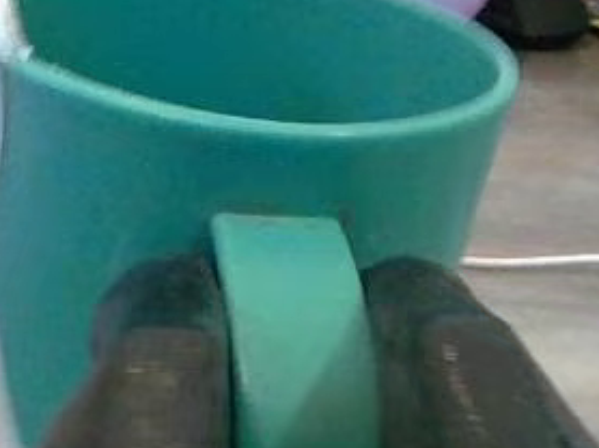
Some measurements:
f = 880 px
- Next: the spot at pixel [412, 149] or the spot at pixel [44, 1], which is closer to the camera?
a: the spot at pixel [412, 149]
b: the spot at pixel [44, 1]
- a
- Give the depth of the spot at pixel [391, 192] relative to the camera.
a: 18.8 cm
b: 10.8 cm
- b
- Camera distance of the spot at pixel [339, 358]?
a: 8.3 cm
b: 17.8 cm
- a
